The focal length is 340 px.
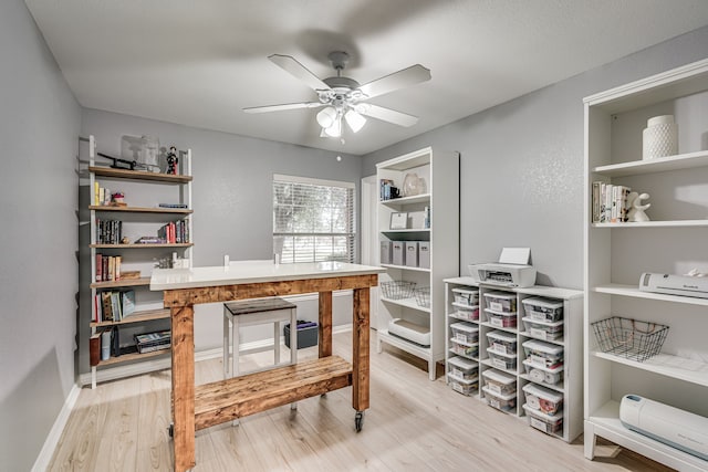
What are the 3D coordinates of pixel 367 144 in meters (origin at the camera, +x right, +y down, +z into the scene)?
(0.18, -1.19, 4.36)

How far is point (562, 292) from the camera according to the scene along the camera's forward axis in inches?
94.7

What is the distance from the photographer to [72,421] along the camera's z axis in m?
2.45

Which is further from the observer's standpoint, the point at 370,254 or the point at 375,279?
the point at 370,254

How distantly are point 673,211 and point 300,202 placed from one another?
11.7ft

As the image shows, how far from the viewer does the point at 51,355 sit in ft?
7.38

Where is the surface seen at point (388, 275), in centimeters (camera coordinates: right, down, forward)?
(41, 47, 402)

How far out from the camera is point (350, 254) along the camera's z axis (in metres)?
4.88

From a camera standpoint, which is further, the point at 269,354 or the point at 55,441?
the point at 269,354

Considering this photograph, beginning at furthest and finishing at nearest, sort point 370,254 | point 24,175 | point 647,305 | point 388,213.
point 370,254
point 388,213
point 647,305
point 24,175

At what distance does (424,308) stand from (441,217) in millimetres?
909

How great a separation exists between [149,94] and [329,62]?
1.63 meters

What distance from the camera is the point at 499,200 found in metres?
3.08

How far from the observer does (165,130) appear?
3.50 meters

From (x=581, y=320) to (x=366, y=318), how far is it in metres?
1.48

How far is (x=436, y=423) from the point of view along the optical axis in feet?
7.95

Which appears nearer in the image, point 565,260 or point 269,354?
point 565,260

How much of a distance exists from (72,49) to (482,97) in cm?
302

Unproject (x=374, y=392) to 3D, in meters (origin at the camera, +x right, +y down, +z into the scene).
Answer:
(0.18, 1.35, 2.90)

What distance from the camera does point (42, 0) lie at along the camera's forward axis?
1.72 meters

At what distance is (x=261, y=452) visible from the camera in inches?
82.7

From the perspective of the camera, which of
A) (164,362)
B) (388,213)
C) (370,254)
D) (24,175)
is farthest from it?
(370,254)

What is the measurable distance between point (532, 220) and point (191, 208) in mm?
3282
